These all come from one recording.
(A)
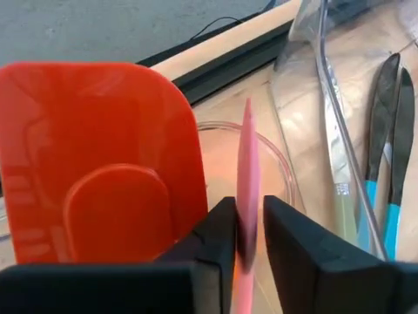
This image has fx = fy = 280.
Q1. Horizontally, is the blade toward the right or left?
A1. Right

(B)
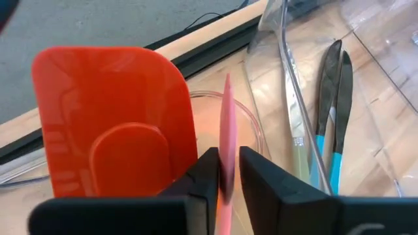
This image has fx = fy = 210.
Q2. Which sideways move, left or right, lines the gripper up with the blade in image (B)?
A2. Right

